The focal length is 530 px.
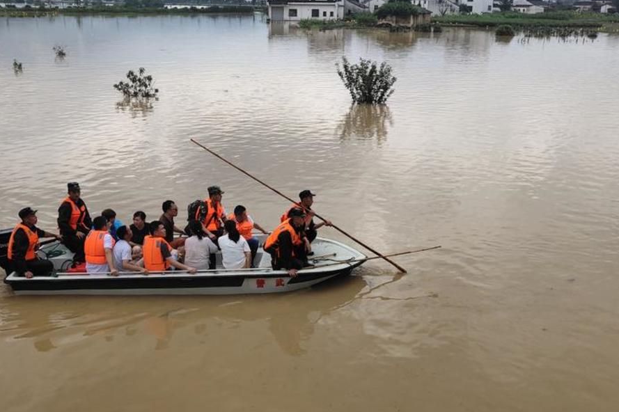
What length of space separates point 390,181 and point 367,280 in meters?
4.69

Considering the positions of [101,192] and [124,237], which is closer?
[124,237]

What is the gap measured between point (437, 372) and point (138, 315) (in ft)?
13.2

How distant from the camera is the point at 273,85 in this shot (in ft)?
80.8

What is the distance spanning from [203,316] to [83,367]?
5.39 ft

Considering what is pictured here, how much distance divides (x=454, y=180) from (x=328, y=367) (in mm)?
7385

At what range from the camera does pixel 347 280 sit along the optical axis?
27.2 ft

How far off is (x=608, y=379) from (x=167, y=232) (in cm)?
605

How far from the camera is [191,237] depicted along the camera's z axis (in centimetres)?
746

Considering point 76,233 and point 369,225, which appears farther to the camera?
point 369,225

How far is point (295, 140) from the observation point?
15605mm

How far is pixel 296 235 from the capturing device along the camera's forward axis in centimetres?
745

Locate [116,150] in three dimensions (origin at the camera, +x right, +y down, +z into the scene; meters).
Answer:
(-5.26, -1.51, 14.42)

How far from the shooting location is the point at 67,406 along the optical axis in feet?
18.5

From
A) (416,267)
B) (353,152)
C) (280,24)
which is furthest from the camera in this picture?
(280,24)

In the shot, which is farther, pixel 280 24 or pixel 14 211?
pixel 280 24

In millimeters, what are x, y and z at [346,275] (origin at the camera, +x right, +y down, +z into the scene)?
(567, 1065, 8210)

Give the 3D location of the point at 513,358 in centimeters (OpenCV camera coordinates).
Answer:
(247, 184, 650)

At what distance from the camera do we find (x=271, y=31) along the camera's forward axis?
191 feet

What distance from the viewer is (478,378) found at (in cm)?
614

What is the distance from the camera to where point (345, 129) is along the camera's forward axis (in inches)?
675

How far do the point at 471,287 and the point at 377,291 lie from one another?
1422mm

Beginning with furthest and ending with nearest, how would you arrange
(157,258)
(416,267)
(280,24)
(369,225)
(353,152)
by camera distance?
(280,24) → (353,152) → (369,225) → (416,267) → (157,258)
